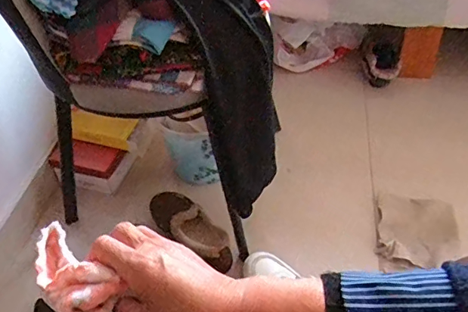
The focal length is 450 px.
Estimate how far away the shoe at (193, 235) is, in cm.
99.0
